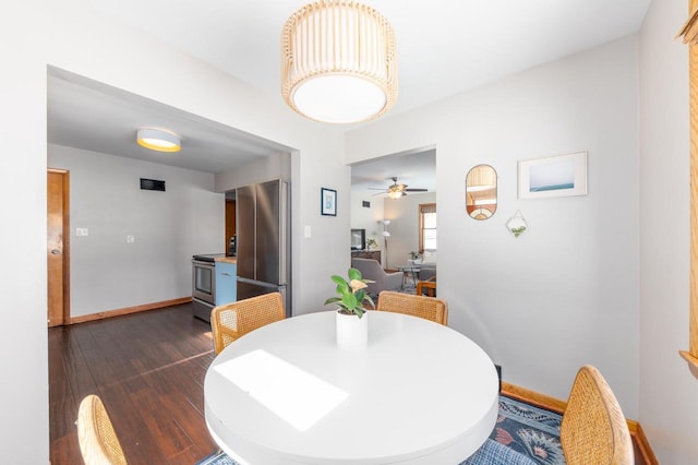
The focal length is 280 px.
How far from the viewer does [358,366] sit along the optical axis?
965mm

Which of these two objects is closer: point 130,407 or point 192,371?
point 130,407

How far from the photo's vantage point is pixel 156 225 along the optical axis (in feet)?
14.6

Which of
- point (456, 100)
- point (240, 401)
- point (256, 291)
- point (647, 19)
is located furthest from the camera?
point (256, 291)

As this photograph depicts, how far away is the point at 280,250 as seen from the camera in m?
2.76

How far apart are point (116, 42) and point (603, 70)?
2.90 m

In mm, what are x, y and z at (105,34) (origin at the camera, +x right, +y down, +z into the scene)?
(-1332, -1082, 1525)

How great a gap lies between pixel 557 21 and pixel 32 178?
280cm

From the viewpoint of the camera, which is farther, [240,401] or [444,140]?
[444,140]

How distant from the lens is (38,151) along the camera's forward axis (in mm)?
1292

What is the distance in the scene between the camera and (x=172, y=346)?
2.94 metres

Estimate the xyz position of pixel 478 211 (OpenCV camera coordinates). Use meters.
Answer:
(1.03, -0.17, 2.23)

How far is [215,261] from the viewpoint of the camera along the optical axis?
12.0 ft

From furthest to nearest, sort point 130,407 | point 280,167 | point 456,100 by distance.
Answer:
point 280,167, point 456,100, point 130,407

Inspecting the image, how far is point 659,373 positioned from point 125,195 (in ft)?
18.7

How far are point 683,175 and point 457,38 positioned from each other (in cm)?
131

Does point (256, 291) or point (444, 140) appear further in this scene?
point (256, 291)

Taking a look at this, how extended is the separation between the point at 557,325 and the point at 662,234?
86 cm

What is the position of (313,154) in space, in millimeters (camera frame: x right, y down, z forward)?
(-361, -795, 2846)

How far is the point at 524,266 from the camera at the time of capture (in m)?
2.03

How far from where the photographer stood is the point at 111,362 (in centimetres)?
259

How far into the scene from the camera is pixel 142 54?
1.66 metres

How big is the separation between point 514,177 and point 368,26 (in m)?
1.60
